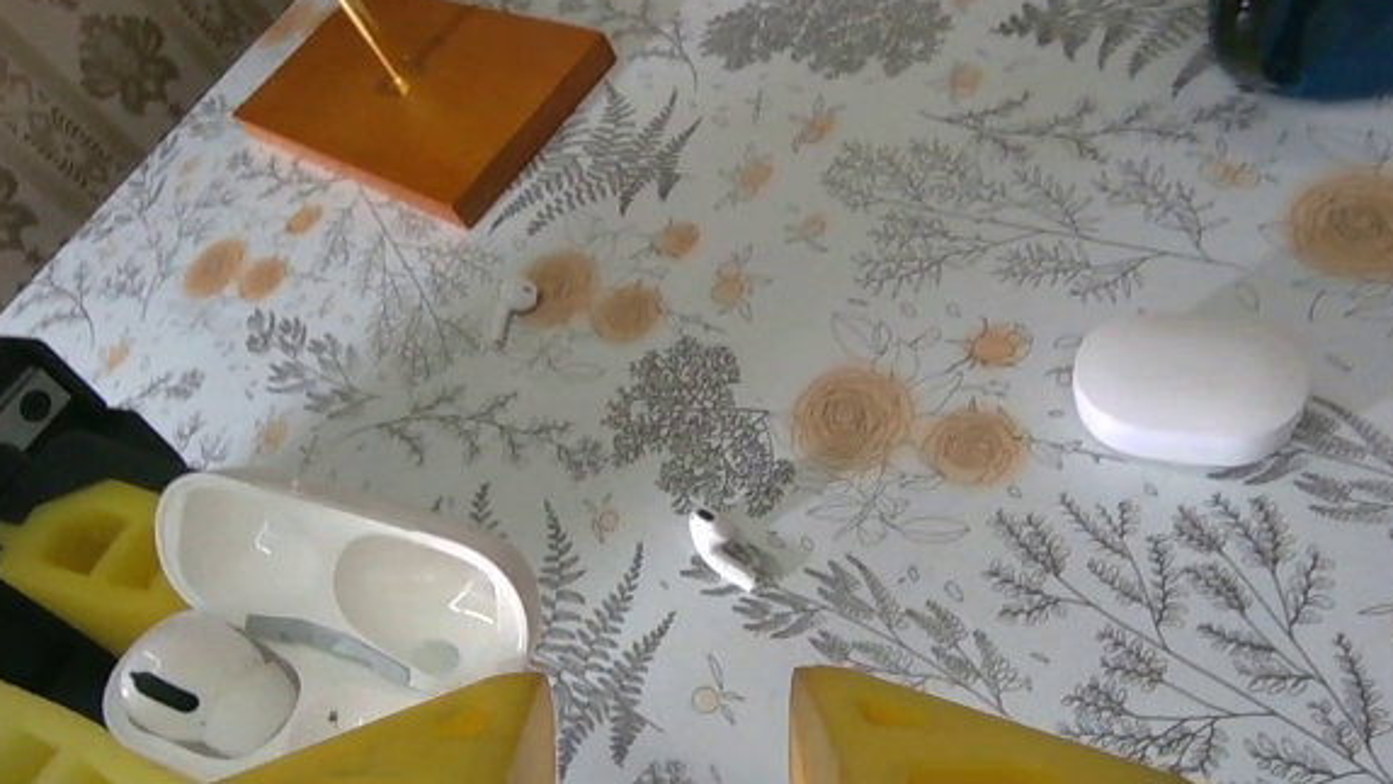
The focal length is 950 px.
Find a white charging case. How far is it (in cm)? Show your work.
Pixel: (1195, 392)
Opposite edges: (1186, 461), (1193, 315)
Size in pixels = sqrt((1193 - 1186)**2 + (461 - 315)**2) = 146 px
Physical size ~ 4.3 cm
Distance from the camera = focal length * physical size / size in pixels = 950 * 4.3 / 146 = 28.0 cm
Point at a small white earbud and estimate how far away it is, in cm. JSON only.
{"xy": [515, 297], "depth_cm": 40.3}
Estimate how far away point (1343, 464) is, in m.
0.262
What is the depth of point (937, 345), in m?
0.328
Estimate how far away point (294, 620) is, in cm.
12.9
